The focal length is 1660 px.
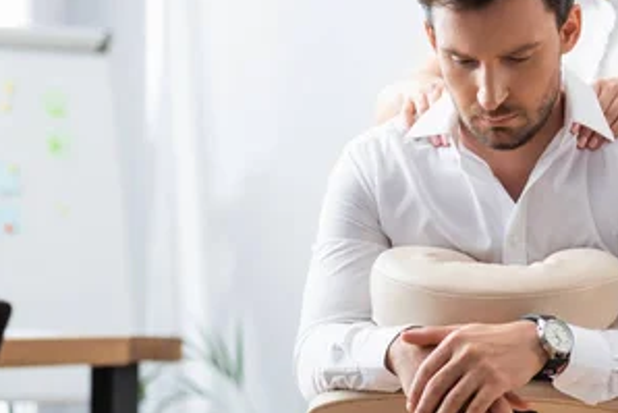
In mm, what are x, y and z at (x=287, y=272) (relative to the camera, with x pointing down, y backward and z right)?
(182, -4583, -60)

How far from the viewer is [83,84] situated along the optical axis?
4.47 metres

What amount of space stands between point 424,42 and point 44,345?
168cm

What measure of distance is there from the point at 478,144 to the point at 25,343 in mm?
1440

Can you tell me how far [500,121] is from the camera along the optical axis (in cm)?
183

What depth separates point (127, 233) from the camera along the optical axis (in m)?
4.48

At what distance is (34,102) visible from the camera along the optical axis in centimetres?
438

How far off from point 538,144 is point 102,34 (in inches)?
107

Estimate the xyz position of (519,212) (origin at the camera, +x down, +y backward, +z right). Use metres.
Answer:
(0.01, -1.86, 0.24)

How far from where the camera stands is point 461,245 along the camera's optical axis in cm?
189

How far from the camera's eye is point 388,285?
5.63 feet

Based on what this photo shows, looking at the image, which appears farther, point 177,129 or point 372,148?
point 177,129

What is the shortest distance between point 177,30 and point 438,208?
2.91 m

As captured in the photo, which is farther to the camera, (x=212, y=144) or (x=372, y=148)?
(x=212, y=144)

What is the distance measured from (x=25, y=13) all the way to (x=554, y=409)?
128 inches

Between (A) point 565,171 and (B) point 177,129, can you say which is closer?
(A) point 565,171

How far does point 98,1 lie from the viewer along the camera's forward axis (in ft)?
16.0

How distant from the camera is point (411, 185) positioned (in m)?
1.92

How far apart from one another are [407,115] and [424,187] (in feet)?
0.50

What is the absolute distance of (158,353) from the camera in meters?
3.31

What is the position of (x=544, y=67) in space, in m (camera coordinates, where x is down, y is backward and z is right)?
(-0.15, -1.81, 0.26)
